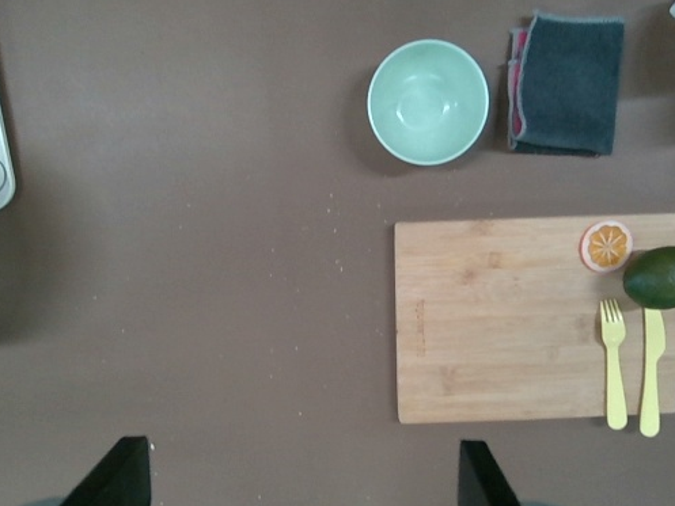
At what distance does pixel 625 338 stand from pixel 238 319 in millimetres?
447

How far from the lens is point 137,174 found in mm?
591

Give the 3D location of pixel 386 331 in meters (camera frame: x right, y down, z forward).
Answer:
(0.057, 0.092, 0.615)

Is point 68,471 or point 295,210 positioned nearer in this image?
point 295,210

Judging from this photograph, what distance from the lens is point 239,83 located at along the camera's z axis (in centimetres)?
57.2

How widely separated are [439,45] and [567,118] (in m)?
0.156

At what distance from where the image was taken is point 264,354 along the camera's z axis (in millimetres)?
623

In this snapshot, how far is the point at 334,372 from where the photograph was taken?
2.049ft

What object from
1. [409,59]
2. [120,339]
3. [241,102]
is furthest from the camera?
[120,339]

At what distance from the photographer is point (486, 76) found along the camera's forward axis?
1.856ft

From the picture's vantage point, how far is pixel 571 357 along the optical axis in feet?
1.969

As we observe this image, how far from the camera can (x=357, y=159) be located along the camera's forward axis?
0.584 meters

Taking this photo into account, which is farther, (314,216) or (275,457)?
(275,457)

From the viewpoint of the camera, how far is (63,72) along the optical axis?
57.4 centimetres

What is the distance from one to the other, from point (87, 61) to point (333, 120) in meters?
0.274

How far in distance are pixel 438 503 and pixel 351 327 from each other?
0.256 m

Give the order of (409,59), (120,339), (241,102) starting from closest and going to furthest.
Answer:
(409,59)
(241,102)
(120,339)

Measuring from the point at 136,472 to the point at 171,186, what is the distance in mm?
488

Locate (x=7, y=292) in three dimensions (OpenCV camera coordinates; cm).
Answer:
(-38.6, 4.6, 61.4)

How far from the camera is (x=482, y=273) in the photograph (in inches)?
23.06

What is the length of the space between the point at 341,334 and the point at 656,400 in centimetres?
37.7

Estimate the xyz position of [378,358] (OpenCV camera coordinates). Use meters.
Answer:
(0.048, 0.125, 0.620)

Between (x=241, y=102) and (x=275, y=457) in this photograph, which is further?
(x=275, y=457)
